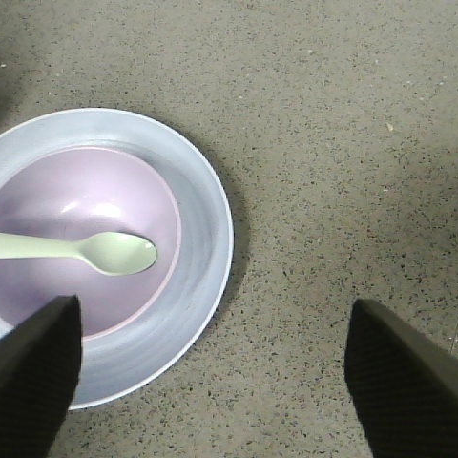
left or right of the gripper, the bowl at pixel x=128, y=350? left
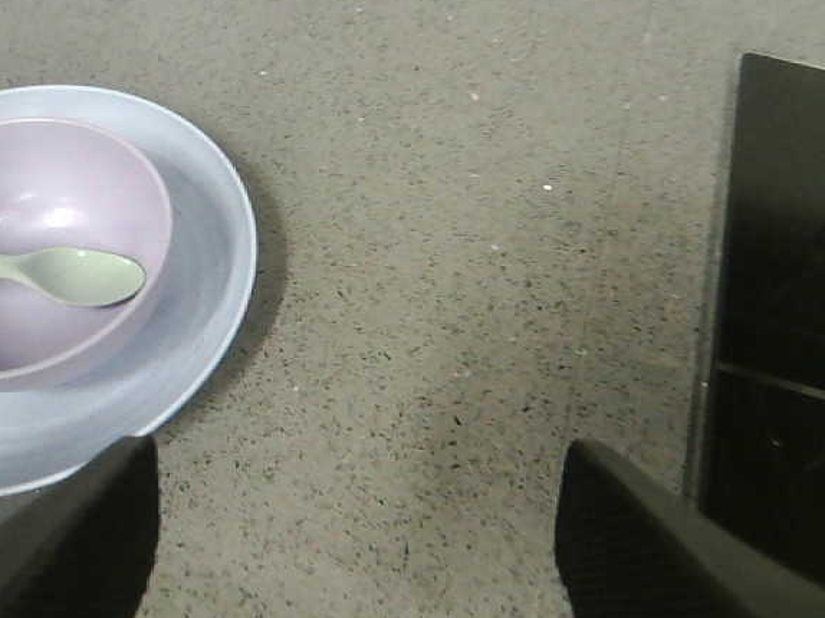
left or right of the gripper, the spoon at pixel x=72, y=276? left
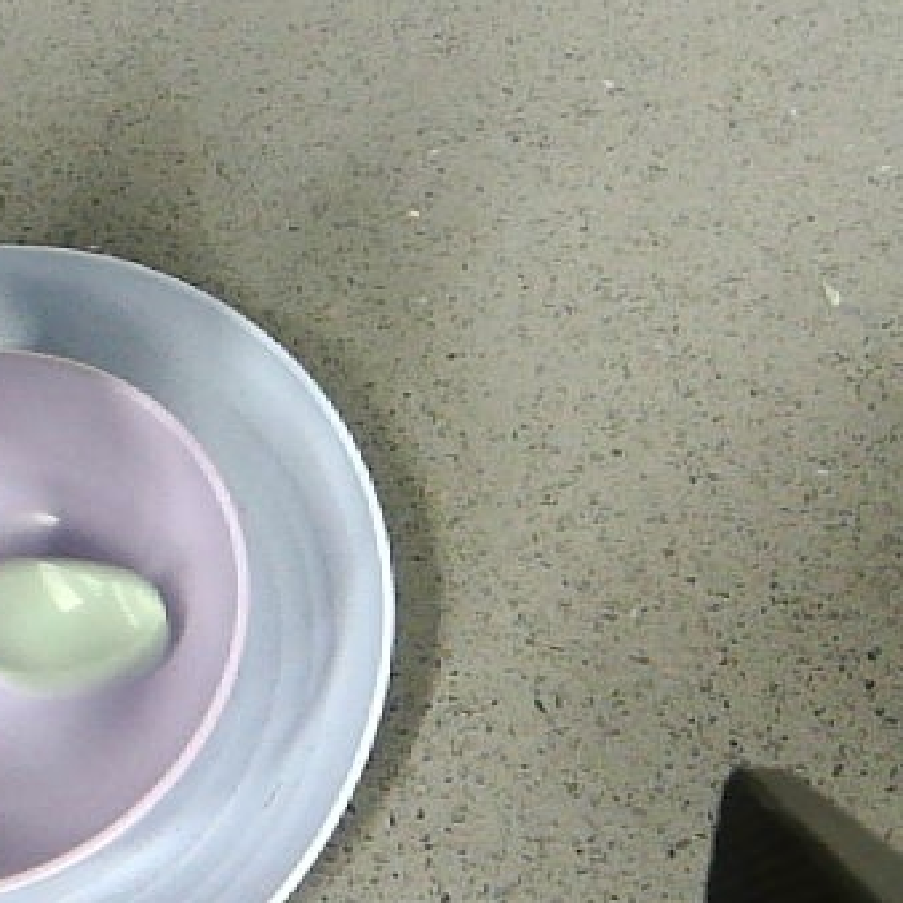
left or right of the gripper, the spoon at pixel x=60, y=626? left
